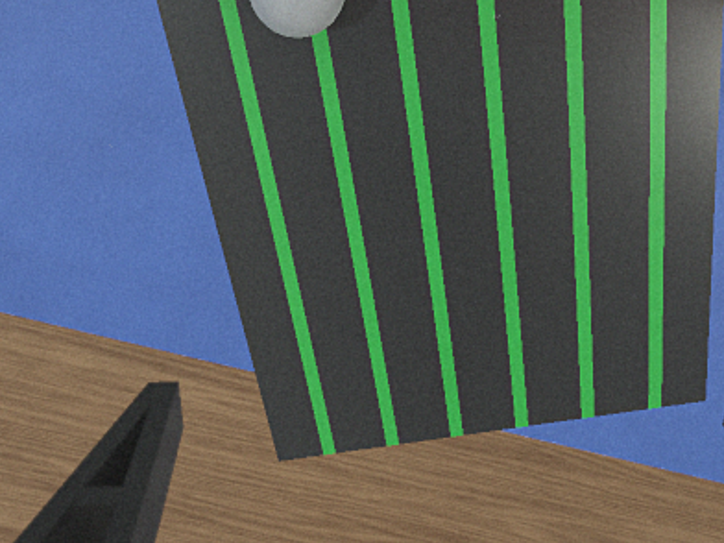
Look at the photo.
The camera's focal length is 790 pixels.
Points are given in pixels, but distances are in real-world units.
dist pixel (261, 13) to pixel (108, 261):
16.7 centimeters
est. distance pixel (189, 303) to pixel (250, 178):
8.4 centimeters
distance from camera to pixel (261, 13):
33.8 centimeters
